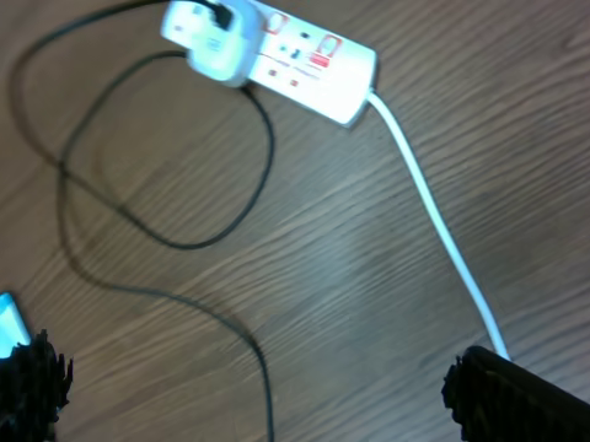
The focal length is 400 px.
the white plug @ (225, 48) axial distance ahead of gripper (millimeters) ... 284
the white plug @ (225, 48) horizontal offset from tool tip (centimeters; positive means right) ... -4
